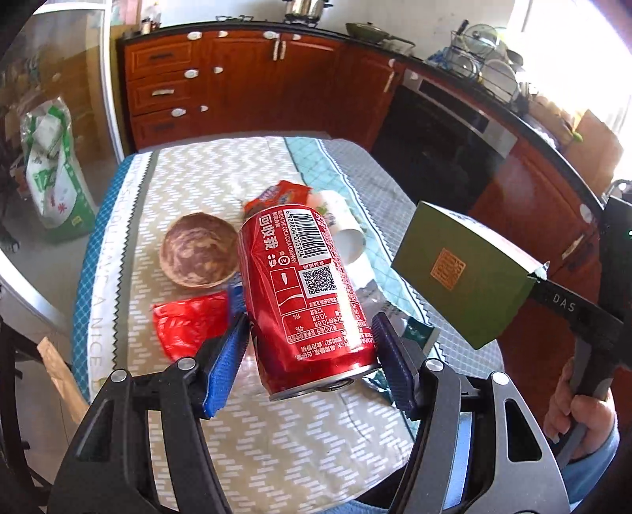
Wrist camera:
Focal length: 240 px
1. i need the depth for the surface at [226, 430]
[A] 37 millimeters [B] 81 millimeters [C] 177 millimeters
C
2. Tell me the distance from the camera to the surface at [288, 271].
[A] 37 millimeters [B] 52 millimeters [C] 73 millimeters [D] 103 millimeters
D
3. Does the surface at [141, 188] lie beyond 210 millimeters of the camera?
[A] Yes [B] No
A
4. Is the surface at [260, 298] nearer to the camera than the surface at [158, 89], or the other way round?
[A] the surface at [260, 298] [B] the surface at [158, 89]
A
5. From the camera, how far is the surface at [290, 337]?
[A] 32 millimeters [B] 90 millimeters [C] 19 millimeters [D] 54 millimeters
B
6. How far off is the surface at [264, 181] from whoever took this picture?
[A] 397 millimeters [B] 716 millimeters [C] 1293 millimeters [D] 2333 millimeters
A
7. How far does the surface at [264, 181] sit from the surface at [158, 89]?
[A] 200 millimeters [B] 1128 millimeters [C] 634 millimeters [D] 356 millimeters
B
